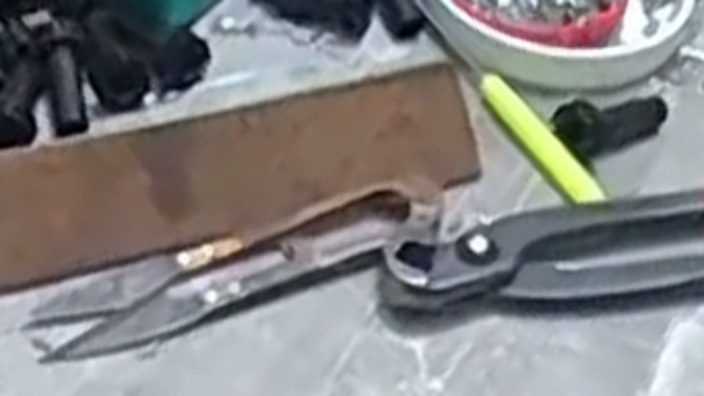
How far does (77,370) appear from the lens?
16.66 inches

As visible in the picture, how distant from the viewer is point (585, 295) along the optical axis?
44.6cm

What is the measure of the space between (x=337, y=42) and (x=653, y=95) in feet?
0.345

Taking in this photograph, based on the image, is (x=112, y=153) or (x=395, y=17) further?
(x=395, y=17)

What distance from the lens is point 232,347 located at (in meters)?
0.429

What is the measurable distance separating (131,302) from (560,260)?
0.392 ft

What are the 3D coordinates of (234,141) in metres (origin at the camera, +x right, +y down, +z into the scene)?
(-0.033, -0.016, 0.460)

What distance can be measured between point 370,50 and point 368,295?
0.117 meters

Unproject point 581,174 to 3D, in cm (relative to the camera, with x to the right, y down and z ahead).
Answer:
(6.9, -0.7, 48.1)

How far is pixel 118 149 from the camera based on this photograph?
1.464ft

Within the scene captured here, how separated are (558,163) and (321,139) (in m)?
0.074

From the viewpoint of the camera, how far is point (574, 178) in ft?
1.580

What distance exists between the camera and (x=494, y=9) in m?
0.539

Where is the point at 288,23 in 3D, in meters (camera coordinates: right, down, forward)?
(-0.021, -0.058, 0.536)

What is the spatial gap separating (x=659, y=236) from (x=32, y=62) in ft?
0.647

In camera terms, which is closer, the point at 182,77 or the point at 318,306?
the point at 318,306

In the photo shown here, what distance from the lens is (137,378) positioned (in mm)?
421

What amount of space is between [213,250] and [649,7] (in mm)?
199

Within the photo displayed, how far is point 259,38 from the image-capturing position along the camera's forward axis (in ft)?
1.744

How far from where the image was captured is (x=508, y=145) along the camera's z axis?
1.636 feet
